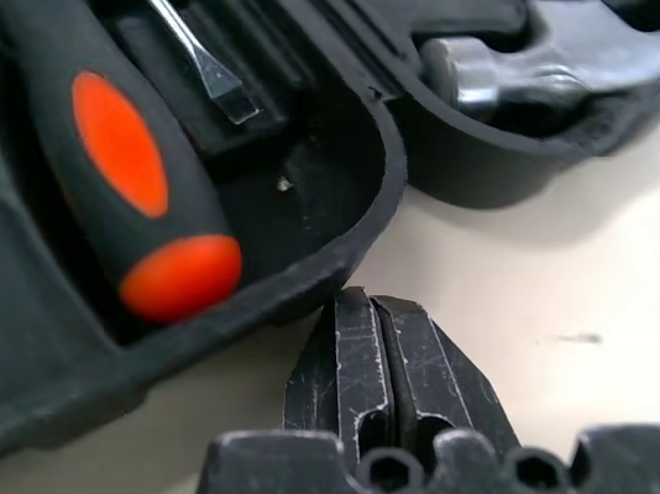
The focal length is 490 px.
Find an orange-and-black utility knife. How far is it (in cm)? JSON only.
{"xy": [136, 184], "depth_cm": 8.0}
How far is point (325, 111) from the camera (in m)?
0.101
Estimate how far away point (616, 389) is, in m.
0.107
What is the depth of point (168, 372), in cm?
6.9
